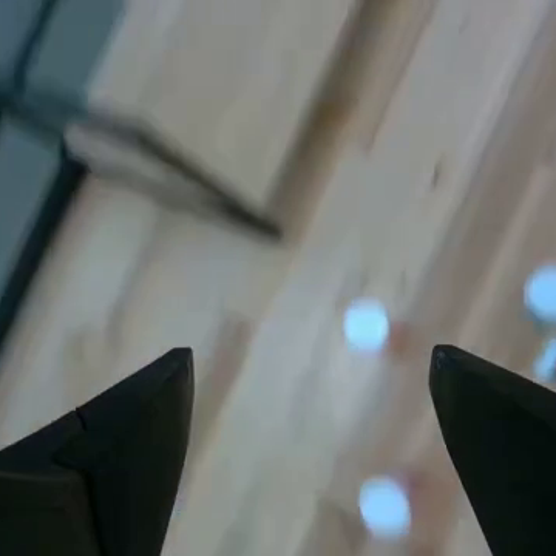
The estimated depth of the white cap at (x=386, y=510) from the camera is 26.4 centimeters.
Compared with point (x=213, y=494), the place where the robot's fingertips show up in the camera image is higher.
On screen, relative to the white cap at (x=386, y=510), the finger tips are higher.
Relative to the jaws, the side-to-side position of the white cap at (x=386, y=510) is 5.4 centimeters to the right.
